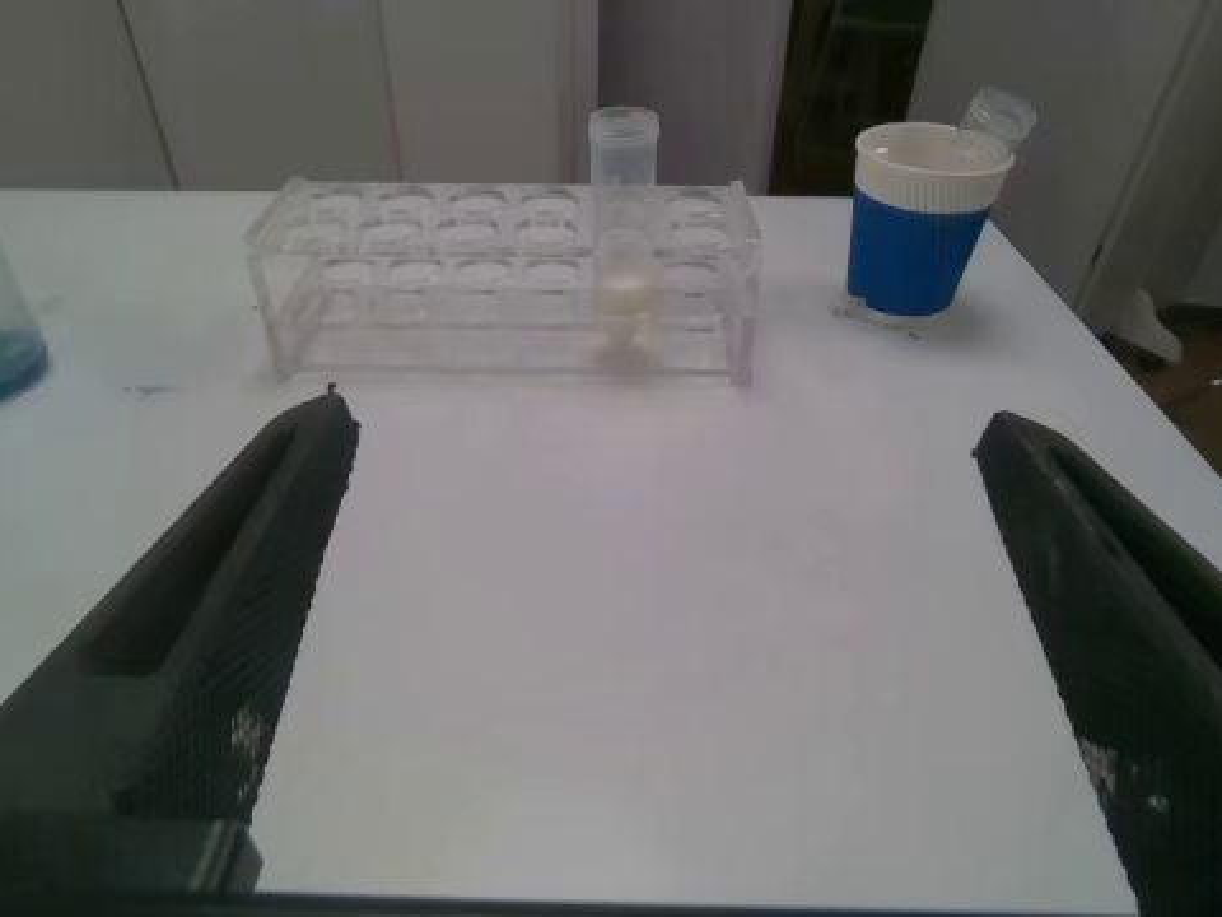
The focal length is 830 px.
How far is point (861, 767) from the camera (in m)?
0.26
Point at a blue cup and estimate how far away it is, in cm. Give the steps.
Pixel: (935, 166)
Opposite edges: (924, 317), (937, 126)
Size in the image = sqrt((937 - 924)^2 + (317 - 126)^2) = 191 px
True size: about 10.2 cm
Distance = focal length * true size / size in the image = 830 * 10.2 / 191 = 44.3 cm
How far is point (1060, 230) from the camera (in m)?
1.52
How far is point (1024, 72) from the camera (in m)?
1.38
